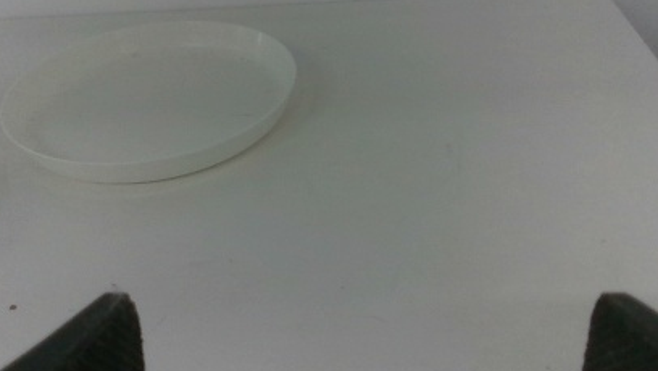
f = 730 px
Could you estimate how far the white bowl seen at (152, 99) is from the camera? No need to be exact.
48 centimeters

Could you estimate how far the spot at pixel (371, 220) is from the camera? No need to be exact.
38 centimeters

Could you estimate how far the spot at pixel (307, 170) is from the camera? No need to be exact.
42 centimeters

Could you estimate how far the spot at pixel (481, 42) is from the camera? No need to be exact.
54 centimeters

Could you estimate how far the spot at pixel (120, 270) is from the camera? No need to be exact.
35 centimeters

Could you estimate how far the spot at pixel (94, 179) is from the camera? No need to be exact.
41 centimeters

